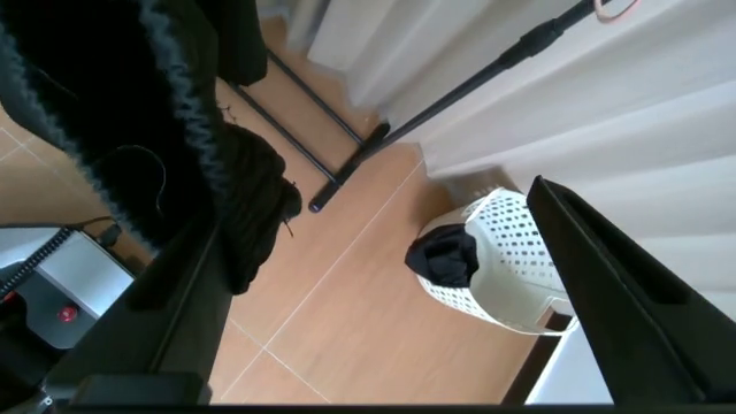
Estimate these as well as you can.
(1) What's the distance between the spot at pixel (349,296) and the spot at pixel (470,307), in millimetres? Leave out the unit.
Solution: 380
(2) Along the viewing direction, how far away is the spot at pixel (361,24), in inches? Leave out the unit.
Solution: 39.5
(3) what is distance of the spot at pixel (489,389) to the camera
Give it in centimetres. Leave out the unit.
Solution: 136.1
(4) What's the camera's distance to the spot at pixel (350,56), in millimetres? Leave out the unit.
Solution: 1159
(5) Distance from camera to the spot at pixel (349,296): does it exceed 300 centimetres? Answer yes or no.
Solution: No
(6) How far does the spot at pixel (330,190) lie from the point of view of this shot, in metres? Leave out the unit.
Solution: 1.201
